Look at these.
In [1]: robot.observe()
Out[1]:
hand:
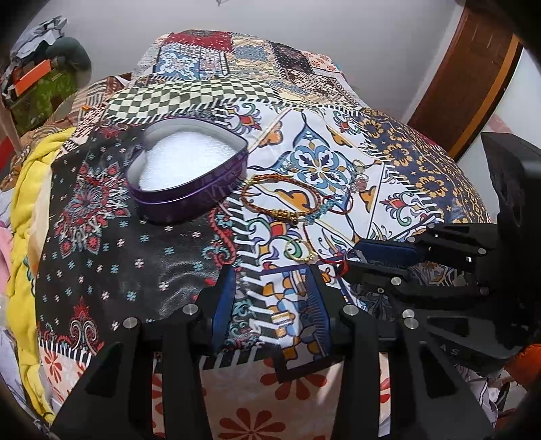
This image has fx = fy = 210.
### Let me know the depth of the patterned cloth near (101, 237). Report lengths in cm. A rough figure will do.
It's 12 cm away.

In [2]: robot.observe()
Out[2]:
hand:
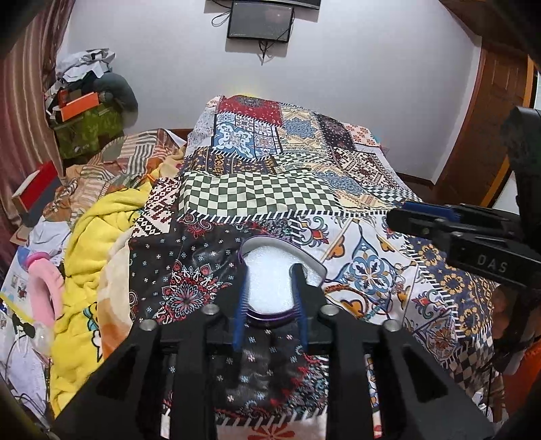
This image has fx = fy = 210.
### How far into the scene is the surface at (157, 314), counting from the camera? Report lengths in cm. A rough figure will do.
Roughly 17 cm from the viewpoint.

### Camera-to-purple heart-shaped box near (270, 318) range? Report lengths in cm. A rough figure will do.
Looks like 18 cm.

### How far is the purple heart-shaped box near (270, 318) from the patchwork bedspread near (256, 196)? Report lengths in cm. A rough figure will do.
They're about 19 cm apart.

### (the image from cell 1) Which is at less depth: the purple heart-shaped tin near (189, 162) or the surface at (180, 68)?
Should be the purple heart-shaped tin near (189, 162).

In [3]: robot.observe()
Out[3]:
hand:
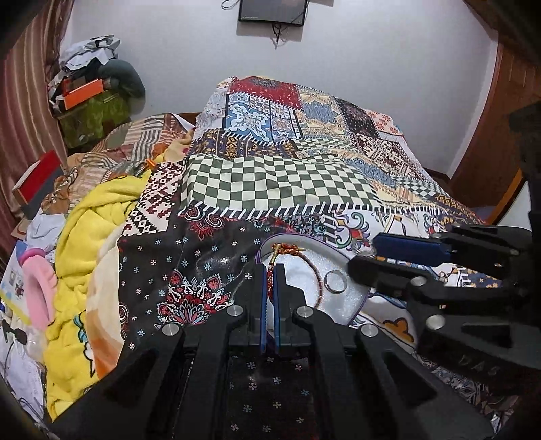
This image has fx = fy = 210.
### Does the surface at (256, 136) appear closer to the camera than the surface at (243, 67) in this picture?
yes

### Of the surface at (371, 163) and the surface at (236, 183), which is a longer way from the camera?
The surface at (371, 163) sits farther back.

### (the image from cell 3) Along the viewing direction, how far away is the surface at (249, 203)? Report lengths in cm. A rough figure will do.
Approximately 24 cm.

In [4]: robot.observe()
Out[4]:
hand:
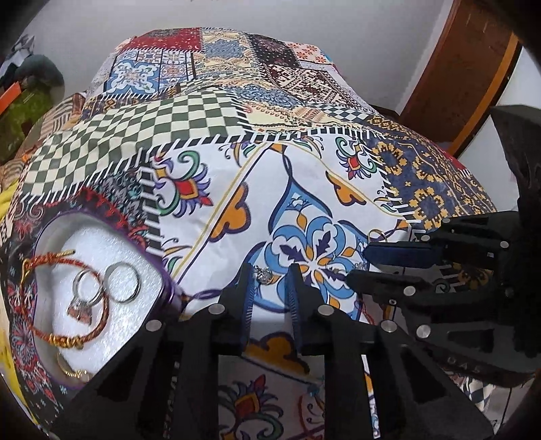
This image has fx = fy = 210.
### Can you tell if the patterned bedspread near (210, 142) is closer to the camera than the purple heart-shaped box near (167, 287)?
no

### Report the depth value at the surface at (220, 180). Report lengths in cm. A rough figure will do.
Its depth is about 13 cm.

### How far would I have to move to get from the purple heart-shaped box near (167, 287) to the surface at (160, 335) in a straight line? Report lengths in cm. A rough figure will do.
Roughly 3 cm.

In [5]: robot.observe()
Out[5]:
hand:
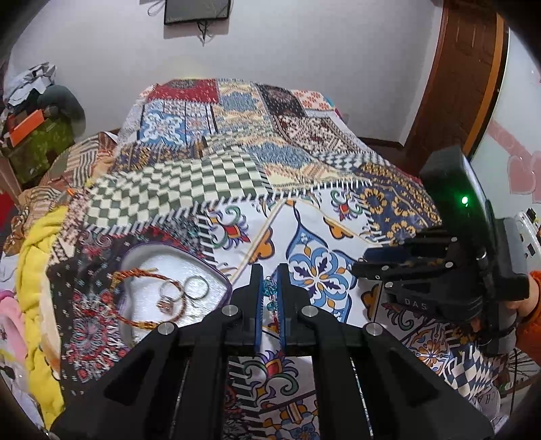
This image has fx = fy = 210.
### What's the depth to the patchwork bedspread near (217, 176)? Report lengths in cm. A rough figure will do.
The depth is 25 cm.

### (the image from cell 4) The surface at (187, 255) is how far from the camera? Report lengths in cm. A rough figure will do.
12 cm, roughly.

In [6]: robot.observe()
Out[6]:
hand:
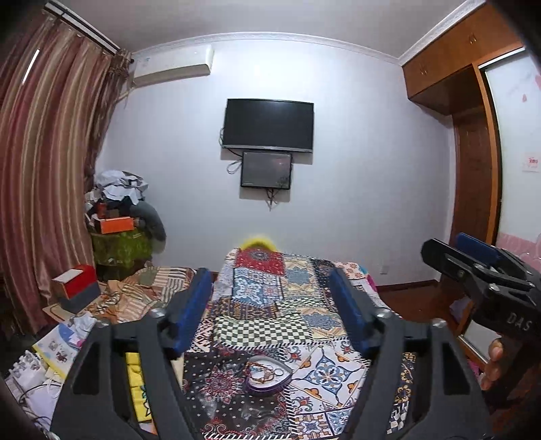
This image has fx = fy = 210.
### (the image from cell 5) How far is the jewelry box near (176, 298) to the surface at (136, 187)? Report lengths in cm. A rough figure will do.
About 17 cm.

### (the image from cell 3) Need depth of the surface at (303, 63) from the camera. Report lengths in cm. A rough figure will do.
The depth is 109 cm.

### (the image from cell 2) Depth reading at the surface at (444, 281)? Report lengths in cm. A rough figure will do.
Somewhere near 22 cm.

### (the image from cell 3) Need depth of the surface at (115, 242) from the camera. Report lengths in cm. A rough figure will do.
Roughly 19 cm.

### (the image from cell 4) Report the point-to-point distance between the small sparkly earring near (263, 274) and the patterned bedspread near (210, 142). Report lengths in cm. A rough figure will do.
Estimated: 10 cm.

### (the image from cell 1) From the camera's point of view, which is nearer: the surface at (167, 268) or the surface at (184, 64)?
The nearer one is the surface at (167, 268).

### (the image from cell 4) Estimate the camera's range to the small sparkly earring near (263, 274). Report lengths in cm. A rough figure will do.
I'd say 12 cm.

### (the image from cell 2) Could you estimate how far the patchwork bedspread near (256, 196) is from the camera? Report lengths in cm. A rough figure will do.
I'd estimate 32 cm.

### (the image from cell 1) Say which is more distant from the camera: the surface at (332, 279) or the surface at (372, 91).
The surface at (372, 91) is more distant.

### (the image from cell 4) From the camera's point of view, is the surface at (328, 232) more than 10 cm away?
yes

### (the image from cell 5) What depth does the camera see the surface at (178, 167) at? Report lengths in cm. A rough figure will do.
Somewhere near 27 cm.

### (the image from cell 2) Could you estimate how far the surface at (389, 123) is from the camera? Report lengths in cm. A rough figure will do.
It's 146 cm away.

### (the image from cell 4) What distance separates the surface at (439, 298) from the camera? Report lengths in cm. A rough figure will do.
That's 7 cm.

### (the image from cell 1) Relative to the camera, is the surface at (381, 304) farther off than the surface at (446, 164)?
no

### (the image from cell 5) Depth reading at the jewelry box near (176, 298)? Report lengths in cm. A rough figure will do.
About 15 cm from the camera.

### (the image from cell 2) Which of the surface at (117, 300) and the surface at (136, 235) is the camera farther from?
That's the surface at (136, 235).

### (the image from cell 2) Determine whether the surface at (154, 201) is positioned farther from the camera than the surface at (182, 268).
yes

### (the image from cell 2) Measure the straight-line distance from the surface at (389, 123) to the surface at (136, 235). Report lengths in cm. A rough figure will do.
I get 191 cm.

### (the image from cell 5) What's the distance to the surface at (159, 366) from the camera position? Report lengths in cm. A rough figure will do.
Roughly 5 cm.

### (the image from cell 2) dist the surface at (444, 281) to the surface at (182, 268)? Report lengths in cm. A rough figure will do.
Straight line: 36 cm.

